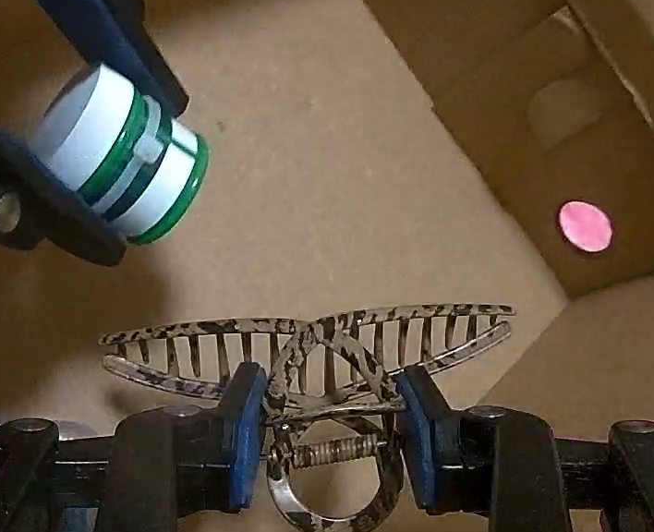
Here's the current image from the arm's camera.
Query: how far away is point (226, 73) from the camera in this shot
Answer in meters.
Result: 0.258
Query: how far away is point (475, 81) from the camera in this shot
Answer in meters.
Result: 0.269
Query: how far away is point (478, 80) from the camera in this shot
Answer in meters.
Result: 0.268
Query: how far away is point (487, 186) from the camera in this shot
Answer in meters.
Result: 0.296
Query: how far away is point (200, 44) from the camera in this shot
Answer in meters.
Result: 0.256
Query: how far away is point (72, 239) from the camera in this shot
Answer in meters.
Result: 0.141
